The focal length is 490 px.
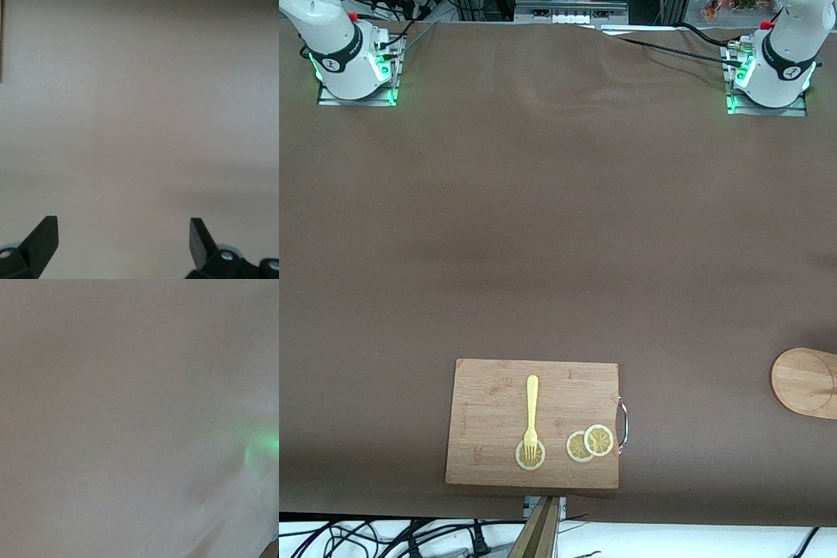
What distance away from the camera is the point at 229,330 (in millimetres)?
789

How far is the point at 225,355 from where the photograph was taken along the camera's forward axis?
0.798 metres

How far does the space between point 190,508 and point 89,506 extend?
292 mm

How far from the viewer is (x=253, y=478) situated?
106.1 cm

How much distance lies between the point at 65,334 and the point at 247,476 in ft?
2.146

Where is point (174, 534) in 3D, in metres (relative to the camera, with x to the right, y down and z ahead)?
(0.053, 0.186, 0.803)

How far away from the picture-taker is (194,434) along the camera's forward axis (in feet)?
2.530

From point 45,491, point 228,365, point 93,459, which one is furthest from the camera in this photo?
point 228,365

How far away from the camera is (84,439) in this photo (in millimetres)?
540

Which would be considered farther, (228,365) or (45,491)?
(228,365)

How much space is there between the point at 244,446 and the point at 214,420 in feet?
0.567

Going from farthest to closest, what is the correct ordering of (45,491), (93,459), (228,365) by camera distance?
(228,365) > (93,459) > (45,491)

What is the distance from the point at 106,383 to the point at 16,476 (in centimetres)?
15.2

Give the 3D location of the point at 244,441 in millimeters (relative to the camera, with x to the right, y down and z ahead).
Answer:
(195, 41, 964)

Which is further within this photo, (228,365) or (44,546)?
(228,365)

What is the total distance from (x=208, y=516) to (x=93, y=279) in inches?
21.63

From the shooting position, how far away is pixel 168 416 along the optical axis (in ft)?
2.255

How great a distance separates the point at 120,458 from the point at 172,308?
0.202 meters

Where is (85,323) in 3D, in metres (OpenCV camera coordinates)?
(-0.056, -0.098, 0.492)

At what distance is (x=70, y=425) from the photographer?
1.682ft

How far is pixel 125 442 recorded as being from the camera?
0.613 meters

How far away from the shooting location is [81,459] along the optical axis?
21.47 inches
